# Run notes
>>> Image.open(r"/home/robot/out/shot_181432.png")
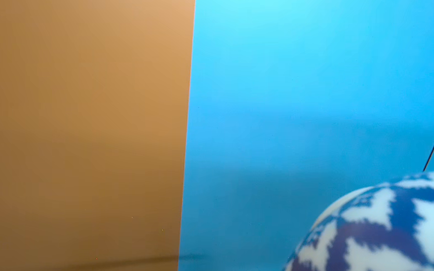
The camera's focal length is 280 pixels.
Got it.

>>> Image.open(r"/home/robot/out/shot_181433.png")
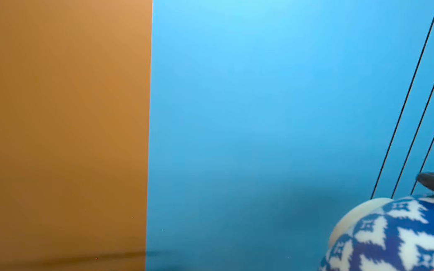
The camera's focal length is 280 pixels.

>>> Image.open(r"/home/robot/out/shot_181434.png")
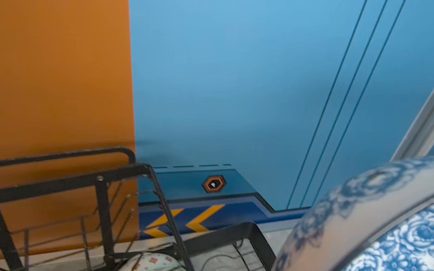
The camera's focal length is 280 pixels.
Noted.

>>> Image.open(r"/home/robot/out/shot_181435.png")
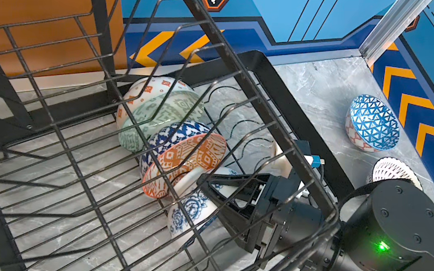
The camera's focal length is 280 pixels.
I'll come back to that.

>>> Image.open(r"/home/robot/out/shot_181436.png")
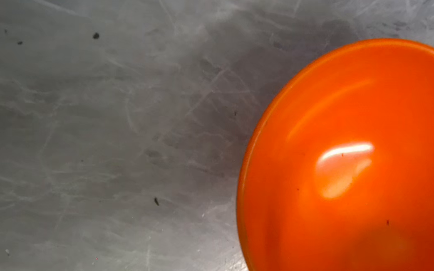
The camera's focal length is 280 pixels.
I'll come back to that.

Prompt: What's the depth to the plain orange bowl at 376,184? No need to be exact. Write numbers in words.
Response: fourteen centimetres

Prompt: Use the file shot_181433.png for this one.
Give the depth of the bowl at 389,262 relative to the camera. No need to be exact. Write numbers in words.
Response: nine centimetres

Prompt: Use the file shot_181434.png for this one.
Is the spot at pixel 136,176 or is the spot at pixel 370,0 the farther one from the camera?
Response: the spot at pixel 370,0

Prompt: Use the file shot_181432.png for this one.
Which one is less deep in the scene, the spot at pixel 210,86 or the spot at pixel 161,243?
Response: the spot at pixel 210,86

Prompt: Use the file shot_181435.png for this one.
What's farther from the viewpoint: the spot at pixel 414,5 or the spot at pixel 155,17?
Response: the spot at pixel 414,5

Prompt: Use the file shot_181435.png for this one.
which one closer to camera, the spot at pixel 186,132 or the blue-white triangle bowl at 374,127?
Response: the spot at pixel 186,132

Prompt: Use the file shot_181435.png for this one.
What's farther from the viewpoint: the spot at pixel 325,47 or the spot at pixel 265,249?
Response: the spot at pixel 325,47

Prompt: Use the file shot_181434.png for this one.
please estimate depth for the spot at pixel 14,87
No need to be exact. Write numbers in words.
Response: thirty-nine centimetres

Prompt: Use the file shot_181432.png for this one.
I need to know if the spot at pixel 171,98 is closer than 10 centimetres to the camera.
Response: nope

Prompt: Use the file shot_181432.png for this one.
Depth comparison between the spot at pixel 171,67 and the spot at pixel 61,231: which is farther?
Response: the spot at pixel 61,231

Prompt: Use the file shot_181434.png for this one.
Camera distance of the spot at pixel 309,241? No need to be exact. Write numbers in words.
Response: seven centimetres

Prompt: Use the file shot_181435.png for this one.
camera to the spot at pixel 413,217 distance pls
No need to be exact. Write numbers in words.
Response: eighteen centimetres

